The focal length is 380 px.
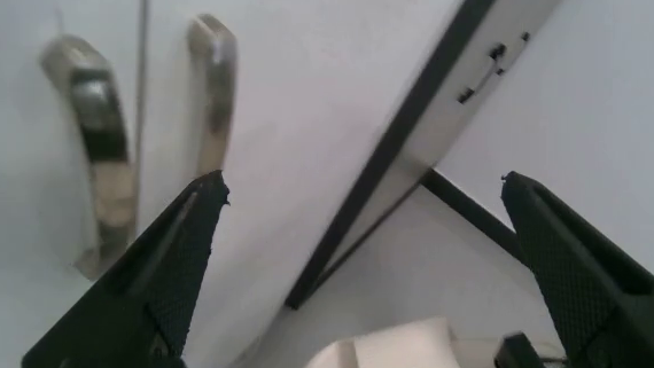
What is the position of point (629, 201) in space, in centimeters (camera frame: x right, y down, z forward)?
(84.3, 4.8, 100.8)

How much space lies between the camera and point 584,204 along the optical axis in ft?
3.56

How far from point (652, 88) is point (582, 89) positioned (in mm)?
145

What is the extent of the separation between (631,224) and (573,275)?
1.24 metres

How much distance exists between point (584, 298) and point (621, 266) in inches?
0.43

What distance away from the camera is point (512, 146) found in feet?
3.66

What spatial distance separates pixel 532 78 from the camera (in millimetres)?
997

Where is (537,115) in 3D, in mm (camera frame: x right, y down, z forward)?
(596, -195, 1045)

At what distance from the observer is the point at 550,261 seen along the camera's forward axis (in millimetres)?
97

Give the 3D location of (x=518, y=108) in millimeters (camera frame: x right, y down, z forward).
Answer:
(541, -215, 1049)

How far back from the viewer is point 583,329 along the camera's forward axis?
3.27 inches

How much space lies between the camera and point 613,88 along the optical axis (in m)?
0.93

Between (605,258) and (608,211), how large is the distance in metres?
1.23

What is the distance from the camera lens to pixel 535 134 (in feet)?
3.52

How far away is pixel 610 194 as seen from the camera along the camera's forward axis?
3.380 ft

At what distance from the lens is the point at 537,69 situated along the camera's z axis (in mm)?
982

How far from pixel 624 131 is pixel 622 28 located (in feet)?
0.87
